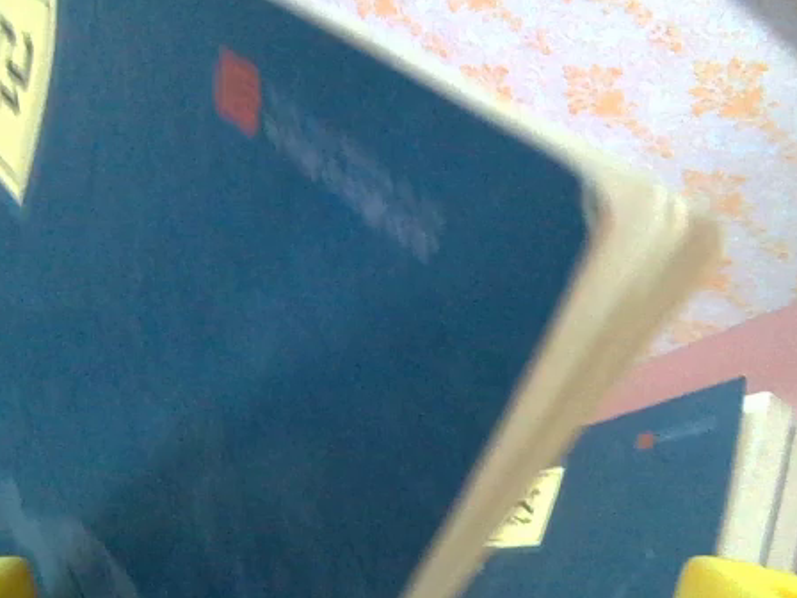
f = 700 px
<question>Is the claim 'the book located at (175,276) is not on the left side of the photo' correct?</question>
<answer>no</answer>
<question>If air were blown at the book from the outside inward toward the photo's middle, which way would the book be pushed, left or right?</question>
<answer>right</answer>
